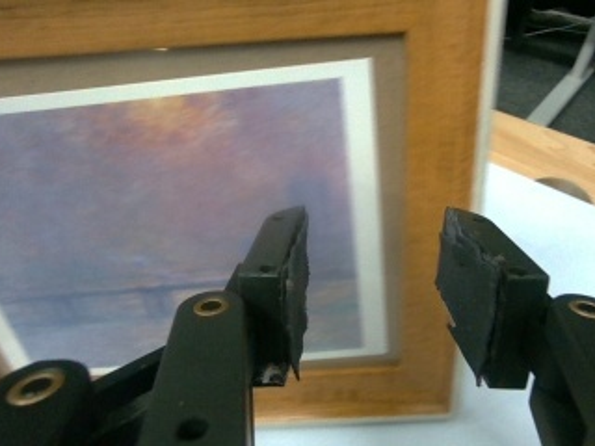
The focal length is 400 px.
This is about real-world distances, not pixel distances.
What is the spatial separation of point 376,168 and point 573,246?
21.3 cm

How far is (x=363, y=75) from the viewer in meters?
0.10

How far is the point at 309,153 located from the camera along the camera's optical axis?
0.361ft

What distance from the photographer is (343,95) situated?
10.0 cm

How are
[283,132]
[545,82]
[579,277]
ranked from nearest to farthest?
[283,132] < [579,277] < [545,82]

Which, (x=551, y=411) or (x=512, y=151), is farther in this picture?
(x=512, y=151)

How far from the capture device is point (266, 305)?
0.240ft

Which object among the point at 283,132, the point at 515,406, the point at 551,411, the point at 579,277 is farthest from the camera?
the point at 579,277

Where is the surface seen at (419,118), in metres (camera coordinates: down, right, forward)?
(-0.029, 0.034, 0.110)

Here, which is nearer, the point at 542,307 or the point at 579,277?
the point at 542,307

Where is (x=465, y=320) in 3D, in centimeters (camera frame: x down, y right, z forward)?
(2.1, 3.6, 8.2)

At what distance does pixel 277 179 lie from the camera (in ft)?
0.38

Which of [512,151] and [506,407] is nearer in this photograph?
[506,407]

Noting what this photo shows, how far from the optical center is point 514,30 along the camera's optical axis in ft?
5.00

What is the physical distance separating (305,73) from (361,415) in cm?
15.6

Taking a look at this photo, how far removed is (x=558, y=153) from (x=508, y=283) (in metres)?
0.33

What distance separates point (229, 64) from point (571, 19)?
197.6 cm

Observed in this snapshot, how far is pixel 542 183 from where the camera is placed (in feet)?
1.02

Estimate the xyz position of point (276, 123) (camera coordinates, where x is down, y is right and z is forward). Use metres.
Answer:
(-0.026, -0.005, 0.105)

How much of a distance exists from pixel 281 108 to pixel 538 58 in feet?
5.91

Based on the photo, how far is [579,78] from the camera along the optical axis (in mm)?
1334

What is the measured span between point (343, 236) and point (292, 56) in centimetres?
5.5

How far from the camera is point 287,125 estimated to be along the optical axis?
0.10 metres
